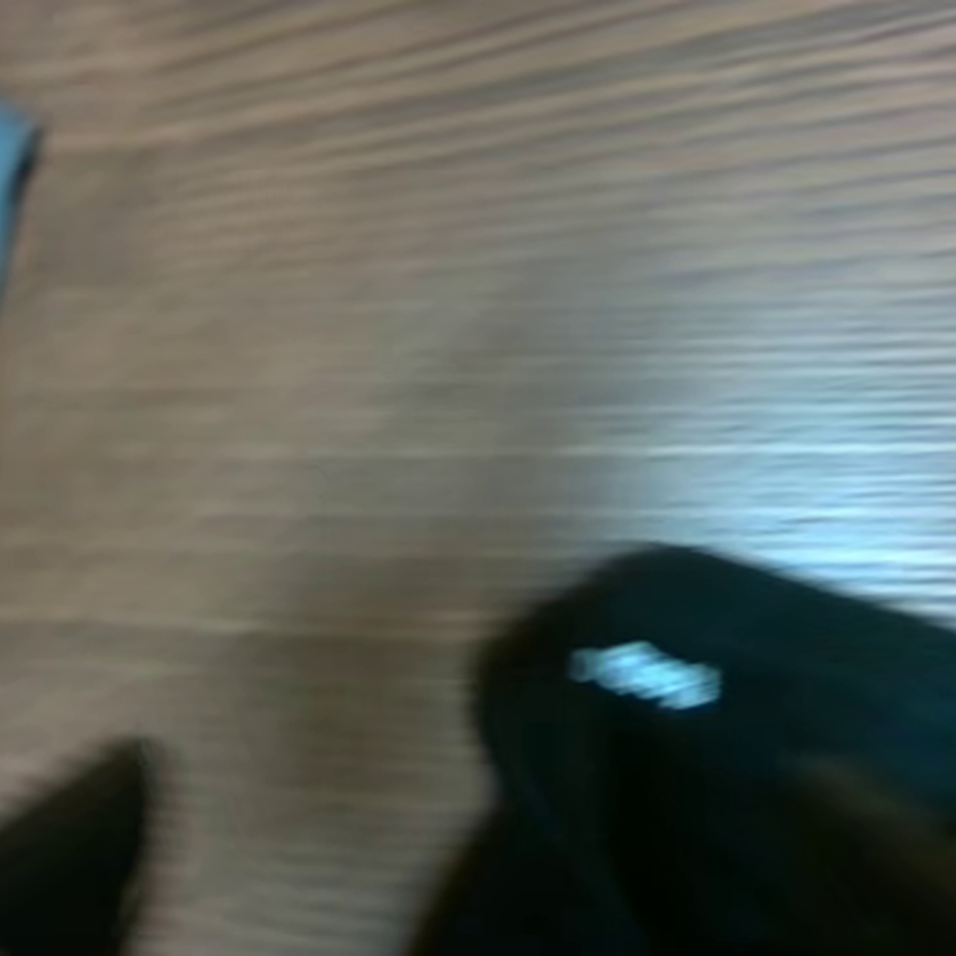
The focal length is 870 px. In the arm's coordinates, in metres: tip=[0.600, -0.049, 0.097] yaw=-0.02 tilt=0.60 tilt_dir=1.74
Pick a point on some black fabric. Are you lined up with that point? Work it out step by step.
Black fabric: at (646, 851)
Where the gripper would land if lowered vertically: (529, 692)
Error right in the picture ≈ 0.025 m
Error up in the picture ≈ -0.033 m
Picture right, in the arm's axes = (cos(yaw), sin(yaw)) = (cos(-0.02), sin(-0.02)) = (1.000, -0.020)
Picture up, in the arm's axes = (-sin(yaw), cos(yaw)) = (0.020, 1.000)
Move = error right · picture right + error up · picture up = 0.025 · (1.000, -0.020) + (-0.033) · (0.020, 1.000) = (0.024, -0.034) m
Target = tip + move = (0.600, -0.049) + (0.024, -0.034) = (0.624, -0.083) m
Length of the move = √(0.024² + (-0.034)²) = 0.042 m
Lined up (within 0.02 m)? 0.042 ≥ 0.02, so no
